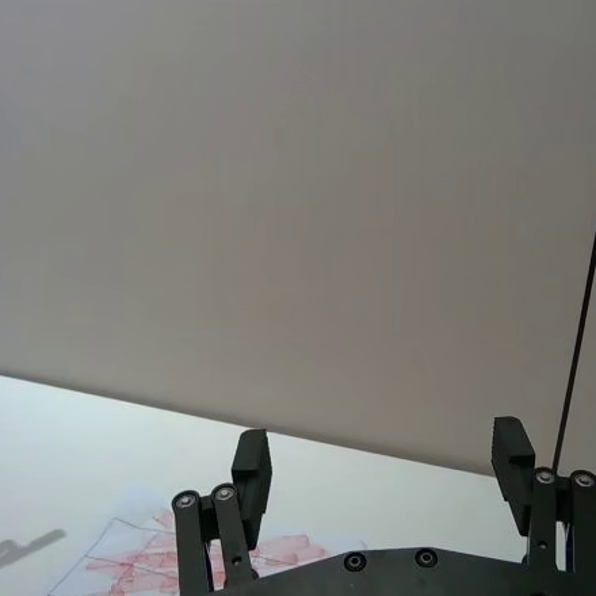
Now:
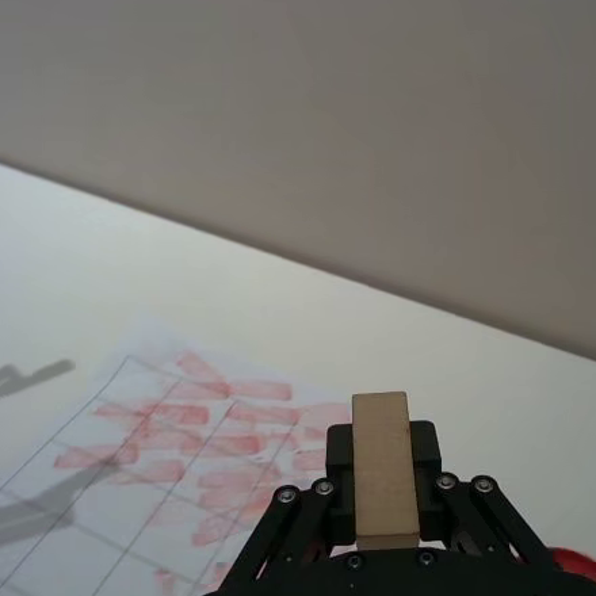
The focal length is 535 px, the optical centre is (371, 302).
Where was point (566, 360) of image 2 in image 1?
[472, 481]
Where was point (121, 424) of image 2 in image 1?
[108, 574]
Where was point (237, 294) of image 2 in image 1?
[202, 459]
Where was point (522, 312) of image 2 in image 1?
[434, 447]
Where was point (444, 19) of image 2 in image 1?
[342, 245]
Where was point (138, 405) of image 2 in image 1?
[123, 557]
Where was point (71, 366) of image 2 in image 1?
[62, 534]
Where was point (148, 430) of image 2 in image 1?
[132, 576]
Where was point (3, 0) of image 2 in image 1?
[16, 252]
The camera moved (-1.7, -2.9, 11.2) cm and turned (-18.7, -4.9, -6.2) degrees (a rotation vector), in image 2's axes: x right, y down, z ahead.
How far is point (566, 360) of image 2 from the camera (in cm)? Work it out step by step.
Same point in image 1: (472, 481)
Lens distortion: small
With the camera's turn undone = (472, 481) rotated by (18.7, 4.9, 6.2) degrees = (503, 314)
Disparity in x = 503 - 566 = -63 px
Pixels from centre = 503 - 371 = 132 px
Depth = (focal length * move right - pixels from centre * move ahead) / disparity = (535 * (-1.7) - 132 * 11.2) / (-63) = (-909.5 - 1478.4) / (-63) = -2387.9 / (-63) = 37.9 cm
